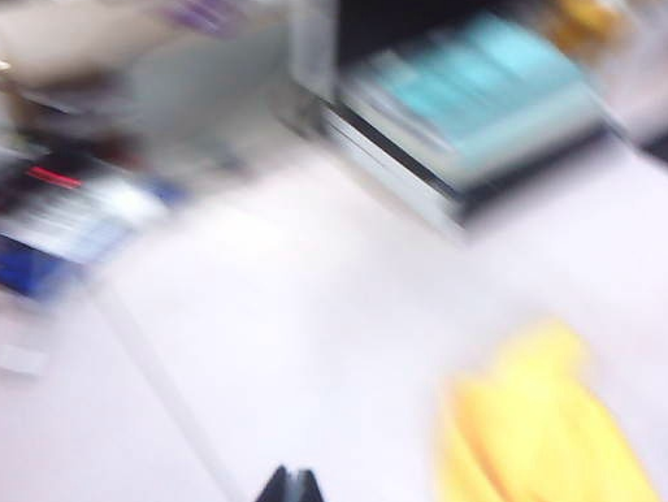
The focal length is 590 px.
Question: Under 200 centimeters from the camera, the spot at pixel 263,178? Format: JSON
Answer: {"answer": true}

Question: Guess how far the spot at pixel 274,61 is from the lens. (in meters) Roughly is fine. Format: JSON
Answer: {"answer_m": 0.69}

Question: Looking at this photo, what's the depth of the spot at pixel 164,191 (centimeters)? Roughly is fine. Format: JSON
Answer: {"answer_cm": 64}

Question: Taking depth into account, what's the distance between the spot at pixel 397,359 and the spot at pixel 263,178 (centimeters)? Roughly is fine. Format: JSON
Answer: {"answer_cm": 29}

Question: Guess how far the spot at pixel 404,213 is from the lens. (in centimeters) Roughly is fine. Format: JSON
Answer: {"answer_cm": 66}

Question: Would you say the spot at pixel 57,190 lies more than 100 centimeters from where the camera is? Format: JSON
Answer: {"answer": false}

